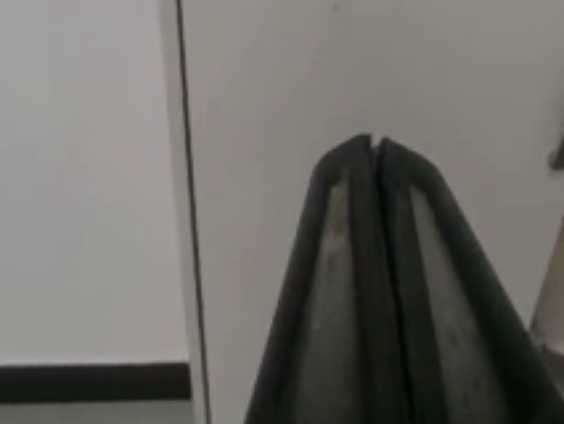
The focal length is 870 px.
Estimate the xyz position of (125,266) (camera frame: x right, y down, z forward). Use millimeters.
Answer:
(-186, 64, 1038)

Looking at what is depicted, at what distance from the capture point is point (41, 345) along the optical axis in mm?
1131

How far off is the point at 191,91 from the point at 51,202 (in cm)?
51.1

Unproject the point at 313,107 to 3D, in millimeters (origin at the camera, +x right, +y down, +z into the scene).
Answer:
(19, -63, 519)

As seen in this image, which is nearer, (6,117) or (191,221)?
(191,221)

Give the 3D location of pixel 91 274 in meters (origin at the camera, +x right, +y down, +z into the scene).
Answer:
(-0.229, 0.074, 1.045)

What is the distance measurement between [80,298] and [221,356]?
44.7 cm

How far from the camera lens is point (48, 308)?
1.082 m

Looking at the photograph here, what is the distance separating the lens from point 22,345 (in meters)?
1.129

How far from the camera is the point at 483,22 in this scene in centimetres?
48.9

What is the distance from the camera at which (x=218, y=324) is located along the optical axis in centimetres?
64.6

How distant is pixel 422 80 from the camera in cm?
51.2

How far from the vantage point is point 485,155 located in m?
0.554

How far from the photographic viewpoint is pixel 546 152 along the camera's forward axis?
55.7 centimetres

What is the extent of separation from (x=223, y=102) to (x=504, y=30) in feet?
0.550

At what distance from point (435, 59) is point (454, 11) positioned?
0.032 meters

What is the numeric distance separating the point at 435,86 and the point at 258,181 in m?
0.127

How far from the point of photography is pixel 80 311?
3.573ft

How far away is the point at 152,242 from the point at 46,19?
0.996 ft
